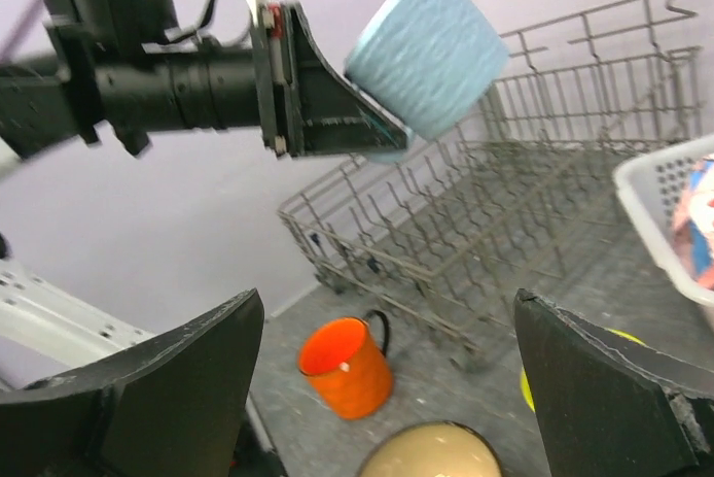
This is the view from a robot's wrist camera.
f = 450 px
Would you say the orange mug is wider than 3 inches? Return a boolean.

True

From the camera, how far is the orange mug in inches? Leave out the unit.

19.3

